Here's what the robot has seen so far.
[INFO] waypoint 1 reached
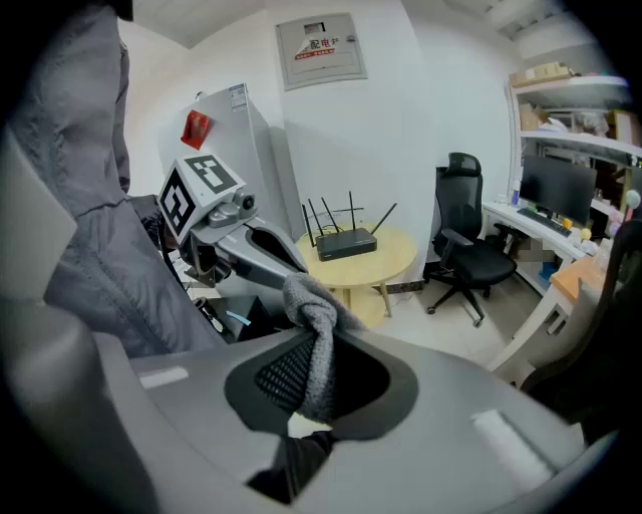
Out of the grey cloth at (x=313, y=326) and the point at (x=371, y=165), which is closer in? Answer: grey cloth at (x=313, y=326)
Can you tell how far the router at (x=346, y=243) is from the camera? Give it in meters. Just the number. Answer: 0.658
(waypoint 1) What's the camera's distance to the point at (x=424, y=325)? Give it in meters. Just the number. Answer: 1.023
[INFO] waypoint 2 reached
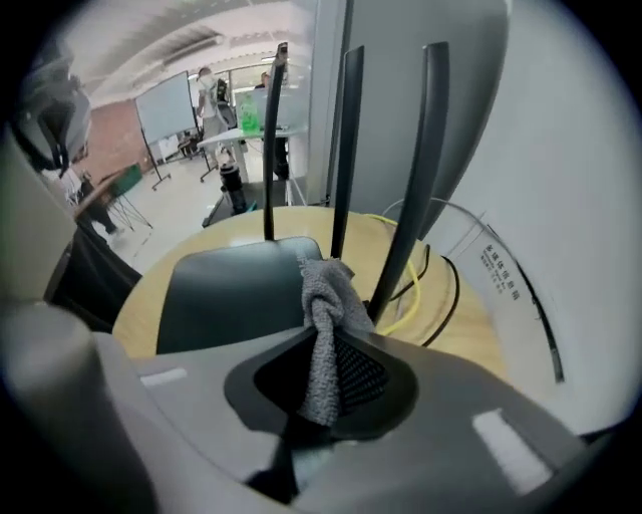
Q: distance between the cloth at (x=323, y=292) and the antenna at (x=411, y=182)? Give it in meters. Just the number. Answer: 0.093
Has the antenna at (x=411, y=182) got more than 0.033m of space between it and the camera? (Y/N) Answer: Y.
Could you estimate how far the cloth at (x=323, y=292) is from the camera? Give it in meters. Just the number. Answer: 0.114
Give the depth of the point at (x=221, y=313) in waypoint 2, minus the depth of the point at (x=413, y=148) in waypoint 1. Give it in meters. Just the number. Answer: -0.596
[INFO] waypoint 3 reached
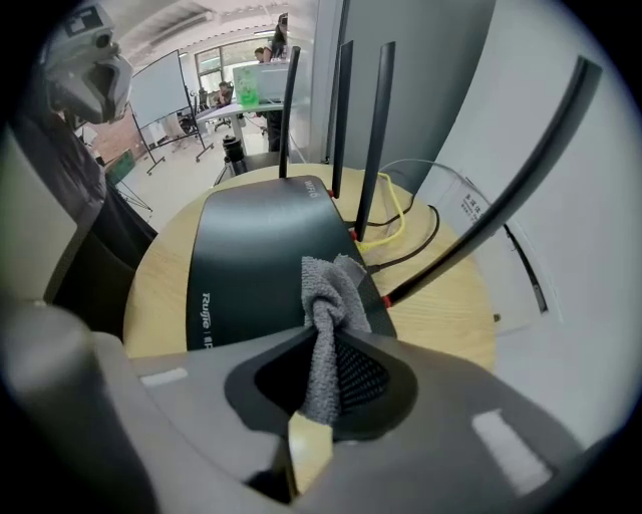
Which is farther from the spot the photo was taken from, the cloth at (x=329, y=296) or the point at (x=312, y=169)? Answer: point at (x=312, y=169)
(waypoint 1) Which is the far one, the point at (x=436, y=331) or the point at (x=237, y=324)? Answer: point at (x=436, y=331)
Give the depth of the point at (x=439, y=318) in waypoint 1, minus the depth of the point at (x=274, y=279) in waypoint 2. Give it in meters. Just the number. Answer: 0.880
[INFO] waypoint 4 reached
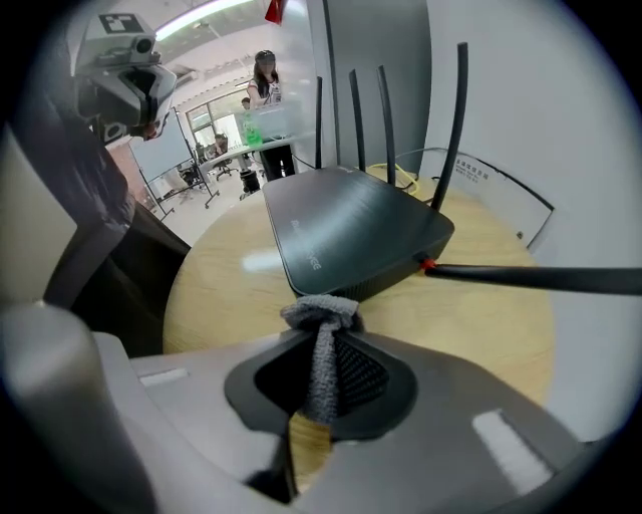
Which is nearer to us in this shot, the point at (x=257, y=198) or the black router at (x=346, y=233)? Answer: black router at (x=346, y=233)
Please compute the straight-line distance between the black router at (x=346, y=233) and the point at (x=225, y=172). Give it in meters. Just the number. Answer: 4.663
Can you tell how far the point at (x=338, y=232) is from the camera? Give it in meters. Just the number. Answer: 0.136
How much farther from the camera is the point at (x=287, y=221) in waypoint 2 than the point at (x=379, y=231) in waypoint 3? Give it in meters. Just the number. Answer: 0.040
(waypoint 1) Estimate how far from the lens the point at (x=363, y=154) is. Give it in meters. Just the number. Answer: 0.788
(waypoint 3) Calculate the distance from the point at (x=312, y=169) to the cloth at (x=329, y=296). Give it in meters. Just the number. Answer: 0.305
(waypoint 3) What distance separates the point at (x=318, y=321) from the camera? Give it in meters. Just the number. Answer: 0.103
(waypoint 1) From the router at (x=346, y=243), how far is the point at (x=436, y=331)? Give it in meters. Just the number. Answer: 1.075
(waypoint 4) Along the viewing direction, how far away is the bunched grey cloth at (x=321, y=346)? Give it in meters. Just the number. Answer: 0.095
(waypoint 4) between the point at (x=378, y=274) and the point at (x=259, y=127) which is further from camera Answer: point at (x=259, y=127)
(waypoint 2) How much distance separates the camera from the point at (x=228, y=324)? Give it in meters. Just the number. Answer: 0.109
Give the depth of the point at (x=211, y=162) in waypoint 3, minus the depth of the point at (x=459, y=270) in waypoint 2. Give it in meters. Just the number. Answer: 1.417
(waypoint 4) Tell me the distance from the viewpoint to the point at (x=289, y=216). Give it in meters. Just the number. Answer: 0.162
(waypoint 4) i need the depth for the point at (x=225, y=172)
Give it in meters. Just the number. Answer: 3.344
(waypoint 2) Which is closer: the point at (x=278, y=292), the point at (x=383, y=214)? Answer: point at (x=278, y=292)
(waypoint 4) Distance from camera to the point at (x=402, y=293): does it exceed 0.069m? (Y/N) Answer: Y.
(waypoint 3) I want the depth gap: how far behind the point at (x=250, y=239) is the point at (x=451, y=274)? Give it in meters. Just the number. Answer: 0.049
